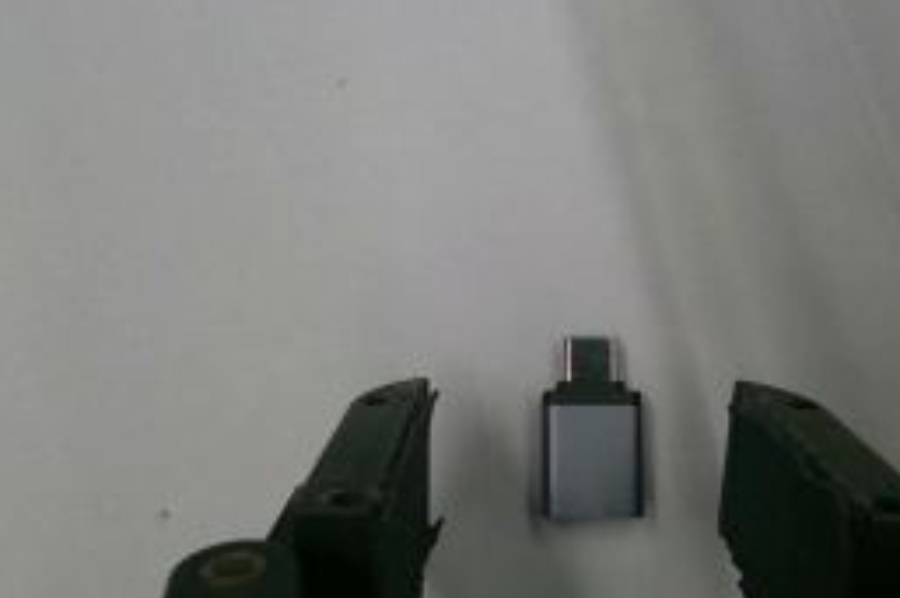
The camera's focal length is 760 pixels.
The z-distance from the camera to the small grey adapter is four inches.
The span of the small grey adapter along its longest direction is one inch.
